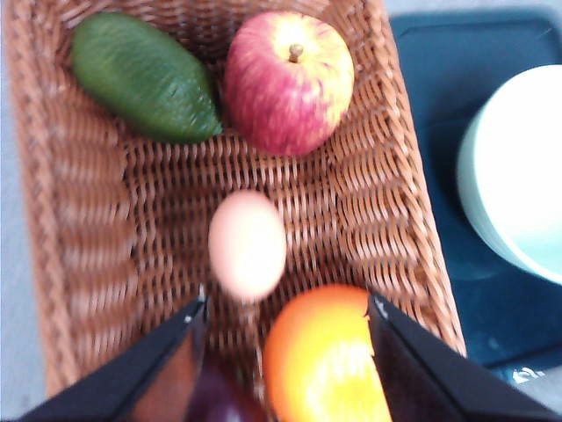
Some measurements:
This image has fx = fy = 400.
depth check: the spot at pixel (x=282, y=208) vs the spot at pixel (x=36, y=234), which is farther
the spot at pixel (x=282, y=208)
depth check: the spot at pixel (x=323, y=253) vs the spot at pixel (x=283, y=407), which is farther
the spot at pixel (x=323, y=253)
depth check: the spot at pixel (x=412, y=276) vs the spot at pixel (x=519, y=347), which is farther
the spot at pixel (x=519, y=347)
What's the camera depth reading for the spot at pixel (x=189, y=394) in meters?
0.106 m
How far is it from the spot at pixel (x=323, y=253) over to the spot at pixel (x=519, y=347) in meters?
0.160 m
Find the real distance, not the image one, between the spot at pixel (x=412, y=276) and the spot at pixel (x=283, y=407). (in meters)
0.097 m
